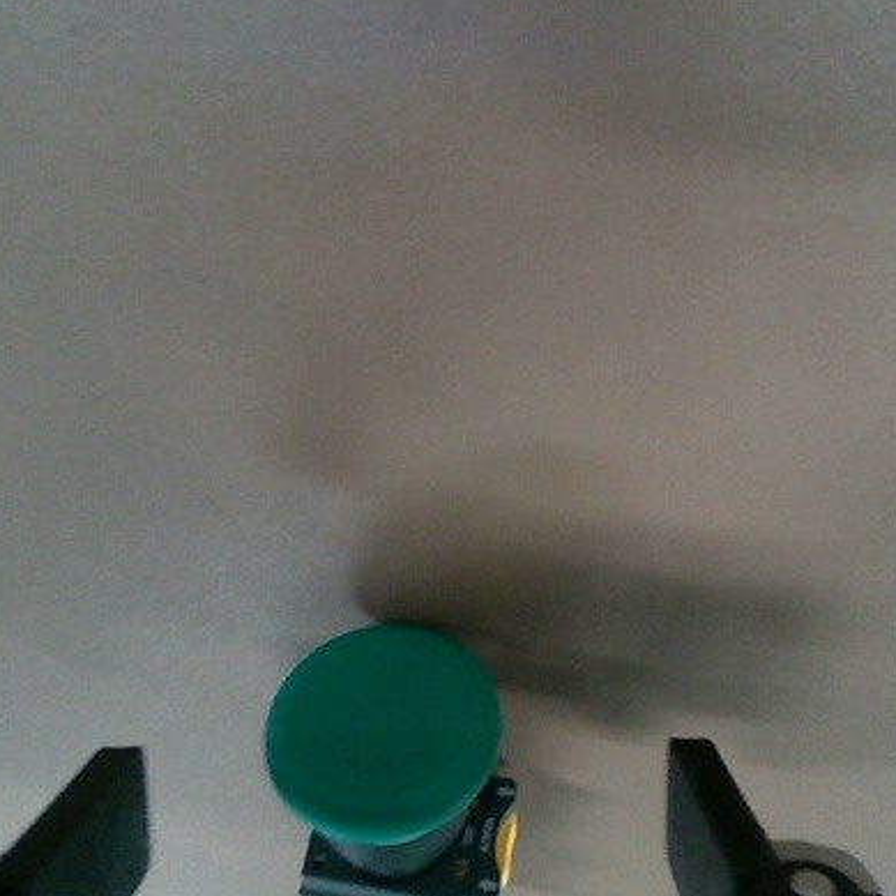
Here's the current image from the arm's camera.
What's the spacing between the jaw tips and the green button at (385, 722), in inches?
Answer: 1 inch
